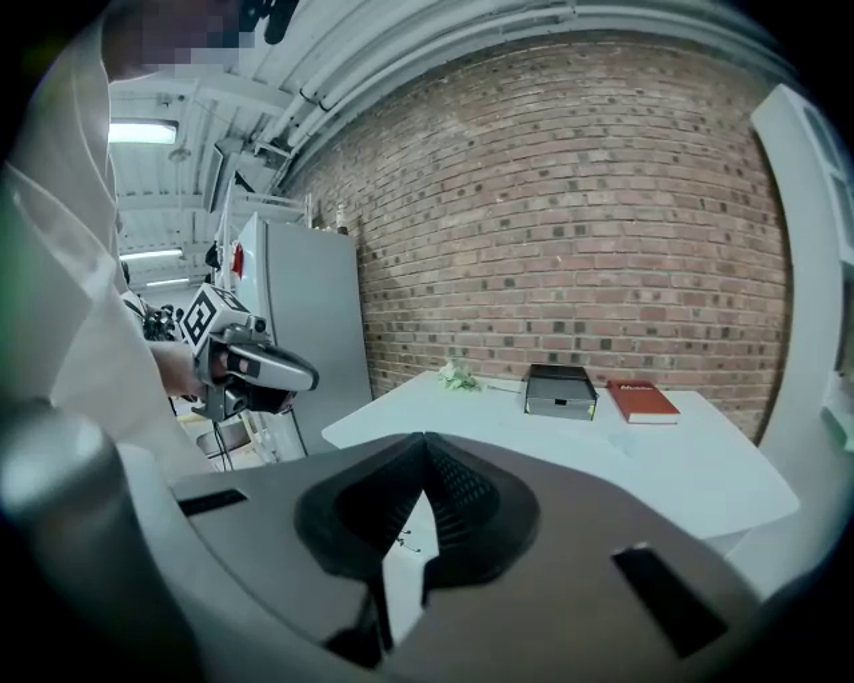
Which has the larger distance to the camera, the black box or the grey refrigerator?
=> The grey refrigerator
